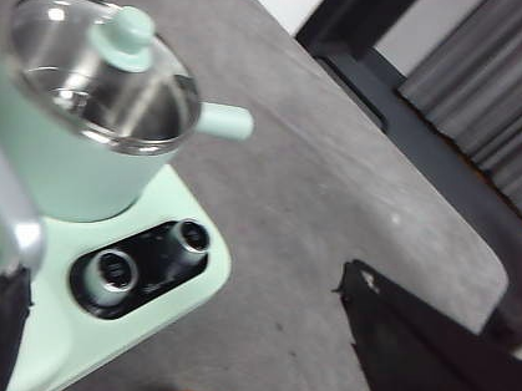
Operator: What's the overall length of the lid? Report lengths in centimetres. No need to be exact.
Robot: From one end to the other, the lid is roughly 15cm.
Operator: How much distance separates the camera from the lid? Report lengths in centimetres. No need to be exact.
Robot: The lid sits 40cm from the camera.
